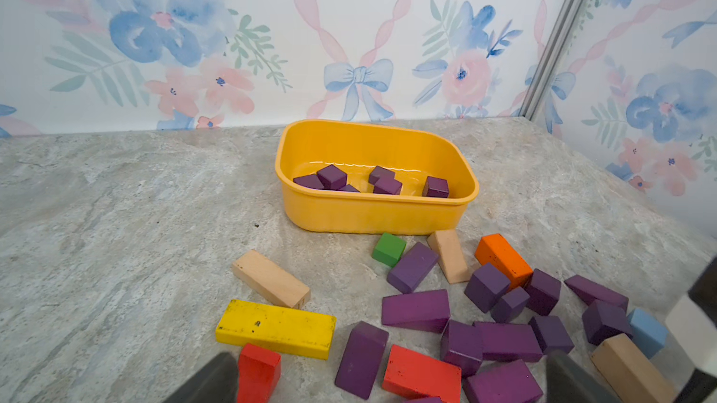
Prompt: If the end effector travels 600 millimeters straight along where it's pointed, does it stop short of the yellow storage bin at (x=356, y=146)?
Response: nope

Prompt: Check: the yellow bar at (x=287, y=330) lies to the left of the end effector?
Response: yep

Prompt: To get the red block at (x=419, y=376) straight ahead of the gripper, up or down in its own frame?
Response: down

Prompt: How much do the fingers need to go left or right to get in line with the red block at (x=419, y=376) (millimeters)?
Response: right 21

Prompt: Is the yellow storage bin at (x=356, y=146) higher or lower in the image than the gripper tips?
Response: higher

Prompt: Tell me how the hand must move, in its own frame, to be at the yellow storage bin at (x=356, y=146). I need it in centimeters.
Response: left 5.4 / down 8.3 / forward 38.2

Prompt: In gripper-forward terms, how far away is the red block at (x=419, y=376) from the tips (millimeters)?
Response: 98

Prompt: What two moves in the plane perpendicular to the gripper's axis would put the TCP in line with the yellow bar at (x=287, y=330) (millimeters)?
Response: left 86 / down 130

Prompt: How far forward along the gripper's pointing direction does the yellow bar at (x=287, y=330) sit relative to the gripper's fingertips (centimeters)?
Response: 11.8

